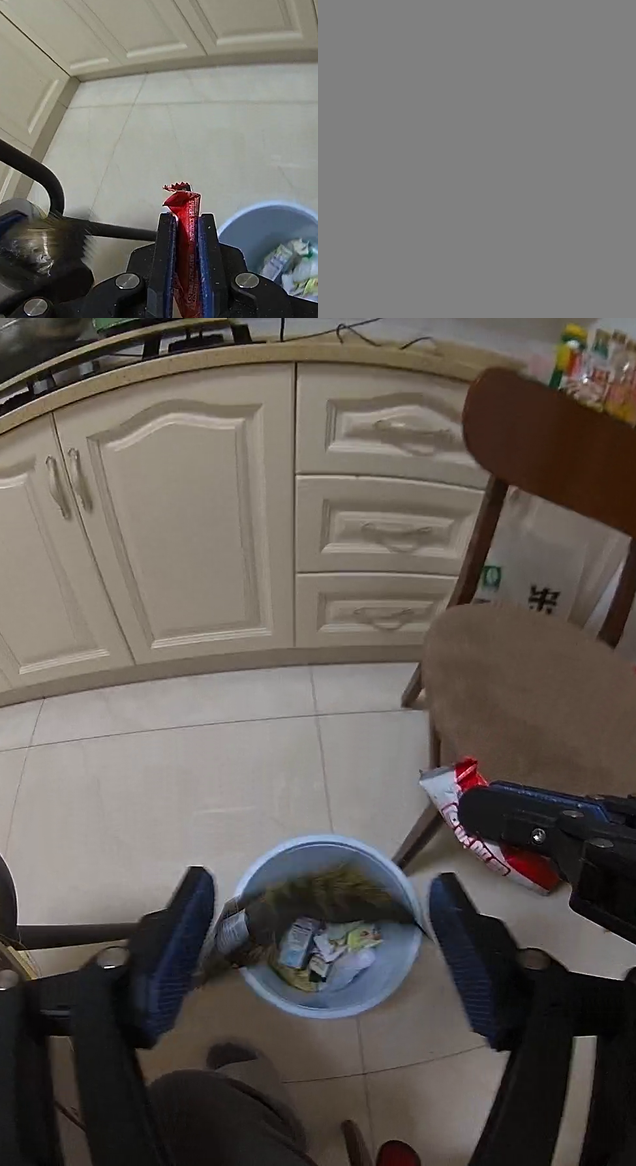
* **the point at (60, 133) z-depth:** 143.1 cm
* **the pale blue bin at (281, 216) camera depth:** 54.2 cm
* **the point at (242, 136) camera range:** 89.9 cm
